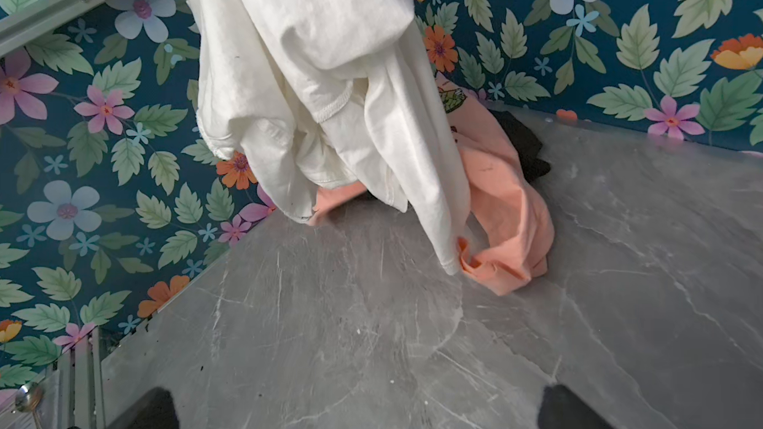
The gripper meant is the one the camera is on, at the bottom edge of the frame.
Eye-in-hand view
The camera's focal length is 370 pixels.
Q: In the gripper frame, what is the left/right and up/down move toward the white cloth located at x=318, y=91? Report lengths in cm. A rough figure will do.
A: 2 to the left / 3 up
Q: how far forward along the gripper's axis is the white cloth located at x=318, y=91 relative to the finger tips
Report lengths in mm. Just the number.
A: 199
